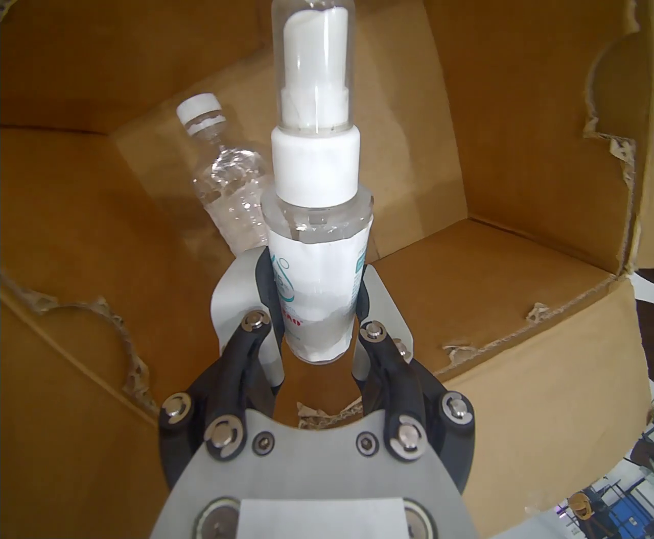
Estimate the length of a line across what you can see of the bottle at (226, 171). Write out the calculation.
Physical size: about 5.9 cm
Edge pixels: (193, 185), (261, 157)
Apparent size = sqrt((261 - 193)^2 + (185 - 157)^2) = 74 px
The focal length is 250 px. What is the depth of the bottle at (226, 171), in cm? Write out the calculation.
Depth = focal length * physical size / apparent size = 250 * 5.9 / 74 = 19.9 cm
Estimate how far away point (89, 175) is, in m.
0.15
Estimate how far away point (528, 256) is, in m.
0.19
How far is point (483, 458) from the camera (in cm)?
14.4
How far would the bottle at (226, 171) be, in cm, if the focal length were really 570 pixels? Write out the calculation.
Depth = focal length * physical size / apparent size = 570 * 5.9 / 74 = 45.4 cm
